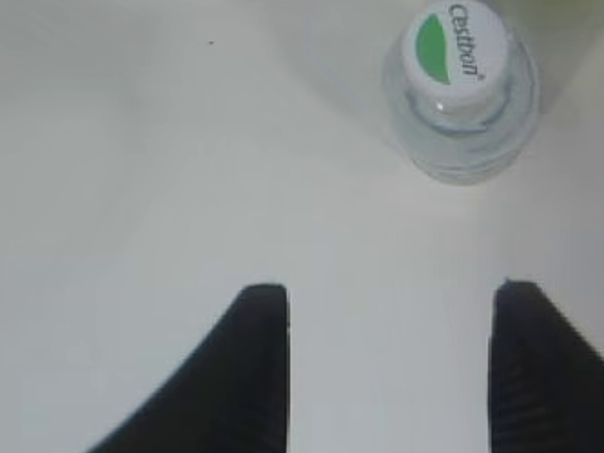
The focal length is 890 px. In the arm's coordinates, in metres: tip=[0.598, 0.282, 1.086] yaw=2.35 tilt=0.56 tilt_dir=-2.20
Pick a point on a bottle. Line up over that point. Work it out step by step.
Bottle: at (461, 78)
Where the gripper would land: (441, 296)
Offset right in the picture ≈ 0.011 m
Offset up in the picture ≈ 0.067 m
Picture right, in the arm's axes = (cos(yaw), sin(yaw)) = (cos(2.35), sin(2.35)) = (-0.703, 0.711)
Picture up, in the arm's axes = (-sin(yaw), cos(yaw)) = (-0.711, -0.703)
Move = offset right × picture right + offset up × picture up = 0.011 × (-0.703, 0.711) + 0.067 × (-0.711, -0.703) = (-0.055, -0.039) m
New position = tip + move = (0.598, 0.282) + (-0.055, -0.039) = (0.543, 0.243) m
Length of the move = √((-0.055)² + (-0.039)²) = 0.067 m
Lined up before moving (within 0.02 m)? 0.067 ≥ 0.02, so no
